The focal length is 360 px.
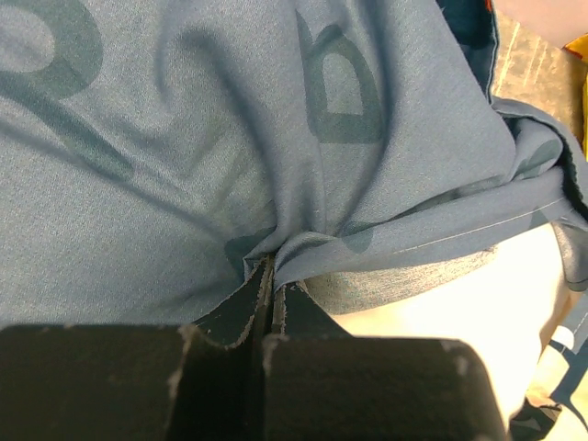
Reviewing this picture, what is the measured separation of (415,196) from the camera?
5.79 inches

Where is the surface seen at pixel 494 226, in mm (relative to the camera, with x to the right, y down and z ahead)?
(92, 2, 163)

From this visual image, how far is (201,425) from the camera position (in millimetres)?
41

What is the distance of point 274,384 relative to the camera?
0.031 metres

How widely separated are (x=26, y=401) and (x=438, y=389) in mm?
35

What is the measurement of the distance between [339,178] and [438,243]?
0.165 ft

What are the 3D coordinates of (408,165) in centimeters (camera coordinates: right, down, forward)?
(4.7, -2.3, 14.6)

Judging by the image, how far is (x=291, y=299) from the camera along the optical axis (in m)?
0.098

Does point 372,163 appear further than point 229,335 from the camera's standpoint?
Yes

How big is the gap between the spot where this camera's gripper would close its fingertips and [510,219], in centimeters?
11.1

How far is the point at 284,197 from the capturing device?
148 mm

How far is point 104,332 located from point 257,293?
7.0 cm

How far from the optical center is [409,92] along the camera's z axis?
0.469 feet

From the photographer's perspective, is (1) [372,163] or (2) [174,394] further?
(1) [372,163]

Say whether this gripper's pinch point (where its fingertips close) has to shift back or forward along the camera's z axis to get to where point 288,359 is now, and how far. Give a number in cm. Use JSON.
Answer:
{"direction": "back", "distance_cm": 11.7}

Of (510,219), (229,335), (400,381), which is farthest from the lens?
(510,219)

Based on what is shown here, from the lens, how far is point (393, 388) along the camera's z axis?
0.100 ft

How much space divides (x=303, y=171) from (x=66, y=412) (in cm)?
12.5

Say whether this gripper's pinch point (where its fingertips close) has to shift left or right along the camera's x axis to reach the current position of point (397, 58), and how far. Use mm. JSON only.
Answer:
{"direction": "right", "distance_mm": 48}

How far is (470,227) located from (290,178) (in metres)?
0.082

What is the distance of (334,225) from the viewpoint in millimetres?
152

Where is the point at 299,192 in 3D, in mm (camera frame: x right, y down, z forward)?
(3, -13, 149)

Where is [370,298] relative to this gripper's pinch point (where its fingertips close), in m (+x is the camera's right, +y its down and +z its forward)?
(0.039, 0.014, 0.001)

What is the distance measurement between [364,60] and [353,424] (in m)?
0.149

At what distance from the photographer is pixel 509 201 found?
0.540 ft

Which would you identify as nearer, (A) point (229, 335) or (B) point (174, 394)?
(B) point (174, 394)

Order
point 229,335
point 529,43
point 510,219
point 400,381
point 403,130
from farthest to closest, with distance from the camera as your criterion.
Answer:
point 529,43, point 510,219, point 403,130, point 229,335, point 400,381
